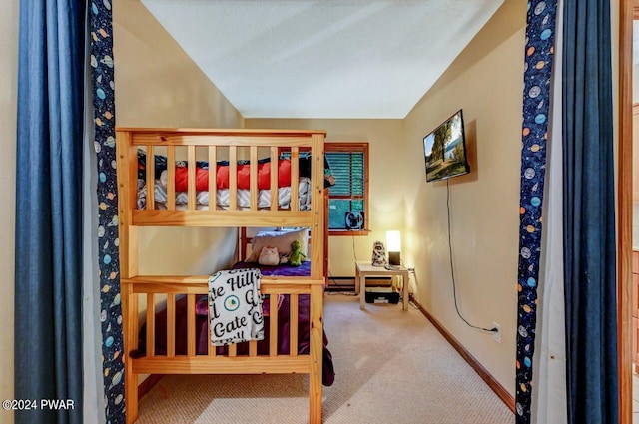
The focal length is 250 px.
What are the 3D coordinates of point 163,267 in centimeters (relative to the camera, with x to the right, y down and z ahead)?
(-112, 40, 181)

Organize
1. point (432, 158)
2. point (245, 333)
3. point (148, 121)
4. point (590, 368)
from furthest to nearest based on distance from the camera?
point (432, 158)
point (148, 121)
point (245, 333)
point (590, 368)

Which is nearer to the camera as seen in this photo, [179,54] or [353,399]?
[353,399]

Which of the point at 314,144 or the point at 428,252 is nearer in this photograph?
the point at 314,144

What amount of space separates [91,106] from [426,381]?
7.89ft

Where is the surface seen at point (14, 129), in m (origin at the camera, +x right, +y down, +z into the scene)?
(-1.14, -0.31, 0.94)

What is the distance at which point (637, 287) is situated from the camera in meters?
1.74

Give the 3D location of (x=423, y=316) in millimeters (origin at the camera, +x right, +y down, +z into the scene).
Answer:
(1125, 1131, 2727)

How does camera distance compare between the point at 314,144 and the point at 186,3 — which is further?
the point at 186,3

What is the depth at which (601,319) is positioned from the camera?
0.97 meters

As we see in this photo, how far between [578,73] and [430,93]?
1.86m

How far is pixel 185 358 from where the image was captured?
1.37 m

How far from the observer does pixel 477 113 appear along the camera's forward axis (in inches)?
71.4

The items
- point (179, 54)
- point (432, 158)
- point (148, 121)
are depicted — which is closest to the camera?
point (148, 121)

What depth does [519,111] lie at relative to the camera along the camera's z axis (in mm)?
1415

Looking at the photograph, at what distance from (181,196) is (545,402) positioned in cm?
192

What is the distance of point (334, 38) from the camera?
6.11 ft

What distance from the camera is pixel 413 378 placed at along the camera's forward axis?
1744mm

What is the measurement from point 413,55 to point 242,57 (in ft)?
4.68

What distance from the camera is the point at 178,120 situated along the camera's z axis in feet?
6.67

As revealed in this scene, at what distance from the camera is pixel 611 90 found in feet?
3.17

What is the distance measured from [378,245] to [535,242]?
7.26 feet

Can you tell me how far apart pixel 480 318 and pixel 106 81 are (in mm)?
2538
